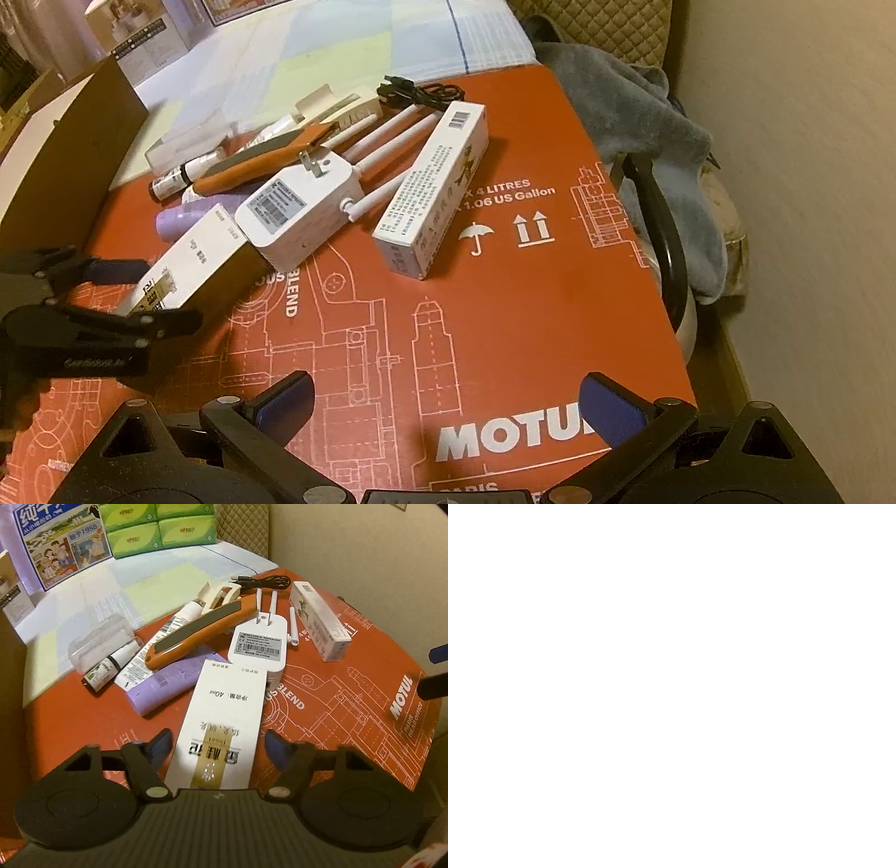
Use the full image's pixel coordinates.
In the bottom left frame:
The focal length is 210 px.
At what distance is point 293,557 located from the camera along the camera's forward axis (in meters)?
0.779

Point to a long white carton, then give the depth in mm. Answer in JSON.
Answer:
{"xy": [319, 619], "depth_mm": 224}

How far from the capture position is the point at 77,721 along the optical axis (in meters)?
0.196

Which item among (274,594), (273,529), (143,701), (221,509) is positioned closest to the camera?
(143,701)

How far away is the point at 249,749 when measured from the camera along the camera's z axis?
0.144 meters

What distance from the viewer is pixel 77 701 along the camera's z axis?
0.688ft

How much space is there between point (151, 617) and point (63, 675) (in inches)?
6.07

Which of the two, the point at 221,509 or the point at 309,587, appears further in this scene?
the point at 221,509

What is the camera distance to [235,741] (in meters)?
0.147

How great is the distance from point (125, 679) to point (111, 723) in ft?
0.173

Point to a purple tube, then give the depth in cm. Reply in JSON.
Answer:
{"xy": [167, 686], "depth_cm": 19.5}

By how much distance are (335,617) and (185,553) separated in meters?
0.362

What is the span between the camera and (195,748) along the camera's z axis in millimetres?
144

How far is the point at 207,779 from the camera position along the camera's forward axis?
0.130 metres

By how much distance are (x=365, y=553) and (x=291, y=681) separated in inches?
28.28

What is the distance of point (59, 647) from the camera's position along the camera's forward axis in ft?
0.860

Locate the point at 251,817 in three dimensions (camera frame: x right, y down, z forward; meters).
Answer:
(0.009, 0.038, 0.049)

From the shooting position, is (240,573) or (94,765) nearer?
(94,765)

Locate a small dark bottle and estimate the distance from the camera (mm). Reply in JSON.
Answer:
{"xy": [101, 675], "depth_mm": 207}

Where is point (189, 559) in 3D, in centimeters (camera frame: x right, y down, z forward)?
(-6.3, -26.3, 39.2)
